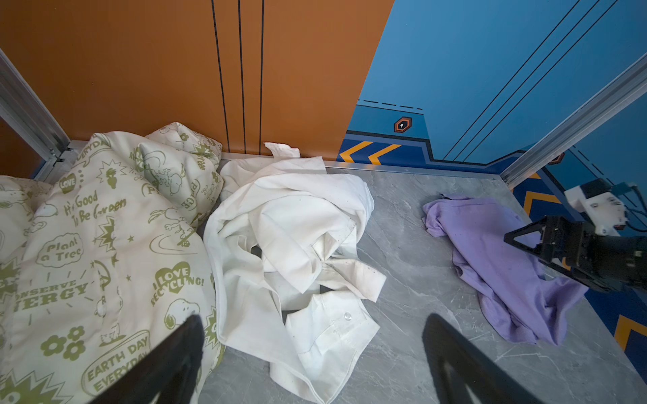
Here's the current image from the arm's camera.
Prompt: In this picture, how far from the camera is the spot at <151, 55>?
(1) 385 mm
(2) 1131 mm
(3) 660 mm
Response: 1

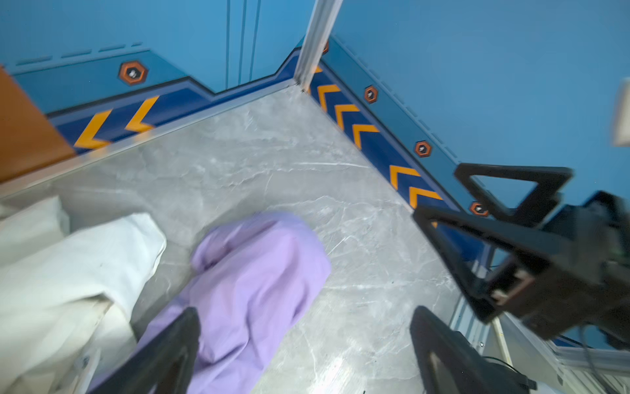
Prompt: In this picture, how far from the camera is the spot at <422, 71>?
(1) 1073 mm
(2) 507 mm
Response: 2

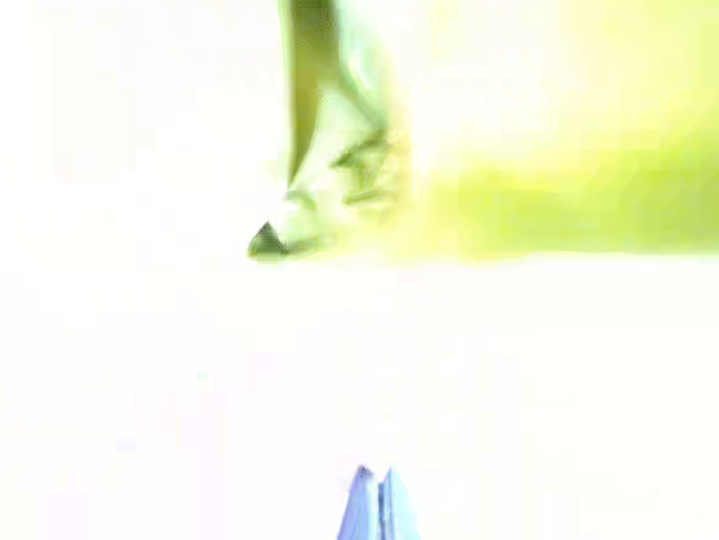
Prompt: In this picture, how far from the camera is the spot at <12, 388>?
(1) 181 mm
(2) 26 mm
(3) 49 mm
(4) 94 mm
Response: 1

